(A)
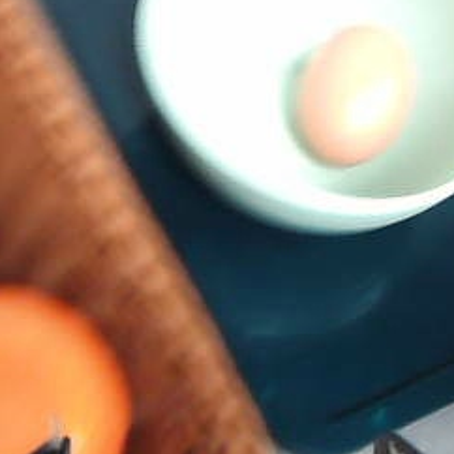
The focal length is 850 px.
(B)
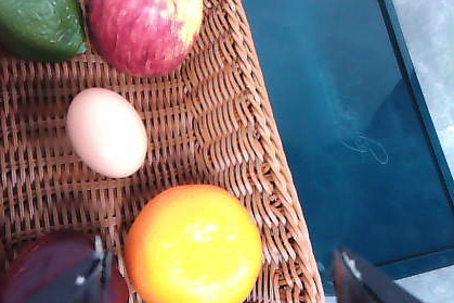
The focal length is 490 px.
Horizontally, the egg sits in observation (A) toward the right.
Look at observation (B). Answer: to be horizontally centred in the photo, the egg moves right.
